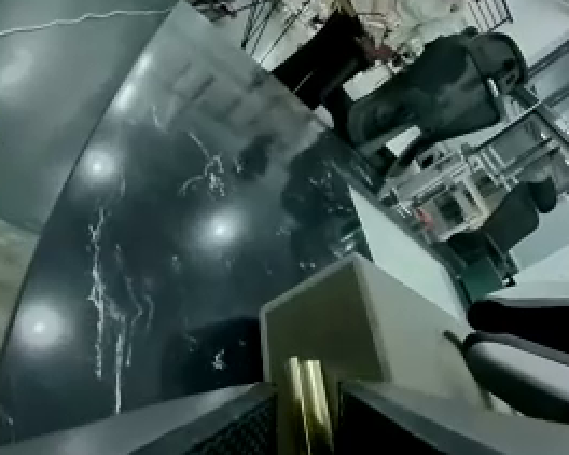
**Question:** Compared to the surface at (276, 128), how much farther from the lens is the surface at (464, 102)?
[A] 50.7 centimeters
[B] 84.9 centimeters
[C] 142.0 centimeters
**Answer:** B

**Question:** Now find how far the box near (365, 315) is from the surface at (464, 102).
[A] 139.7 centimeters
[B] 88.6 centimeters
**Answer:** A

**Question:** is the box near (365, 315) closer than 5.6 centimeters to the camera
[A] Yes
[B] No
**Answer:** B

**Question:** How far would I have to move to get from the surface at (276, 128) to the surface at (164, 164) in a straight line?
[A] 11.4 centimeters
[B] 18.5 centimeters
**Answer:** B

